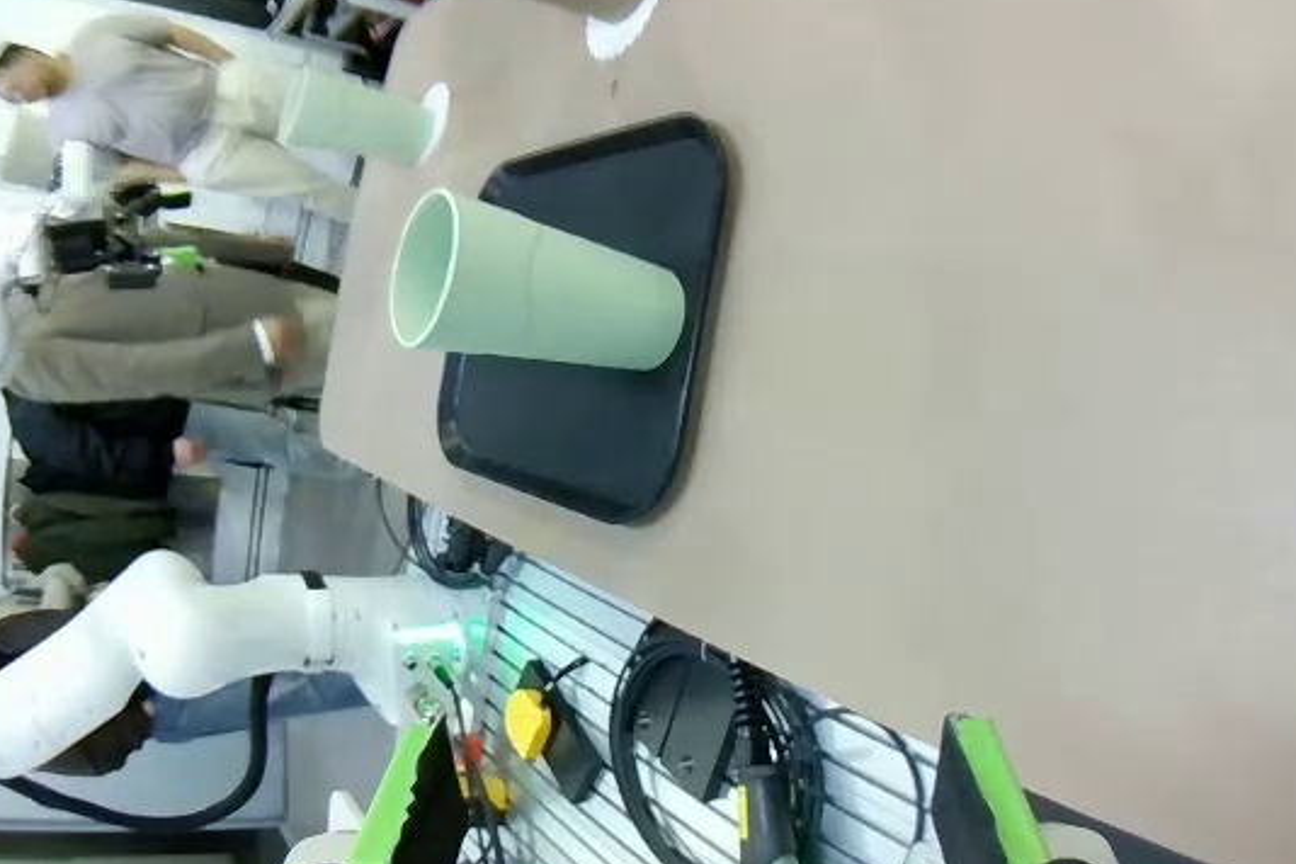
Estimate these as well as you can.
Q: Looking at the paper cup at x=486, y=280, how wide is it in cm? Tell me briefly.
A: 7.3 cm or so.
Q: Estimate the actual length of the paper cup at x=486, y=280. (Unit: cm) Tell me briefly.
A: Probably 17.3 cm.
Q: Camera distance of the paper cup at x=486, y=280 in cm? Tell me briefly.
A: Approximately 43.0 cm.
